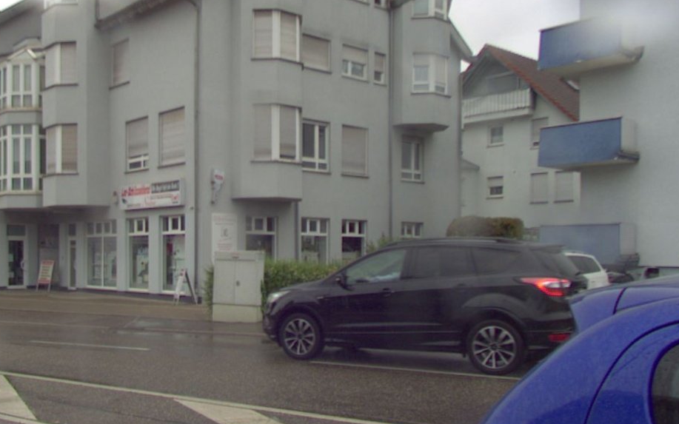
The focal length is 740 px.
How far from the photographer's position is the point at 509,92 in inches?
1701

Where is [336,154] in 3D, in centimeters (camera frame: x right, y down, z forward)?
(-16, -194, 2618)

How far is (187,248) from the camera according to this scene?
21993mm

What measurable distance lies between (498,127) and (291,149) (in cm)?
2194

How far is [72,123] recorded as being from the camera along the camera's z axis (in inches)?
964

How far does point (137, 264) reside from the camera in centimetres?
2462

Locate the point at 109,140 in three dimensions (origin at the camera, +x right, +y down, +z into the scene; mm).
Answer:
(-8040, -2485, 25187)

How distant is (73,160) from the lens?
24.5 meters

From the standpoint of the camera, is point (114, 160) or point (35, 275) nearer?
point (114, 160)

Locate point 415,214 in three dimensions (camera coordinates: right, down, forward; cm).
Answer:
(281, 12, 2953)

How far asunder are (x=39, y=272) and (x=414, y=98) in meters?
16.0

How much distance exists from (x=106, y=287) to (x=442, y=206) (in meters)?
13.6

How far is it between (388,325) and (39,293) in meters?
21.0

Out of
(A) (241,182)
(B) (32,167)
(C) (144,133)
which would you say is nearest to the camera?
(A) (241,182)

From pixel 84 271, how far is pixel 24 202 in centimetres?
333

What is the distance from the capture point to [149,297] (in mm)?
23327

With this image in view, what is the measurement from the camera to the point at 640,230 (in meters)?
21.4

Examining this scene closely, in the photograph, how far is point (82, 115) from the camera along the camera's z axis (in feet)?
80.5

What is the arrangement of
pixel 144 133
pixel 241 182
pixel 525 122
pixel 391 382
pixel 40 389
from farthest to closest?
pixel 525 122, pixel 40 389, pixel 144 133, pixel 241 182, pixel 391 382

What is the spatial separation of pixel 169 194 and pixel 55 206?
4.93 m

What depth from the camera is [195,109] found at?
855 inches

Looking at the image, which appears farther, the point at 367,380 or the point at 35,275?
the point at 35,275
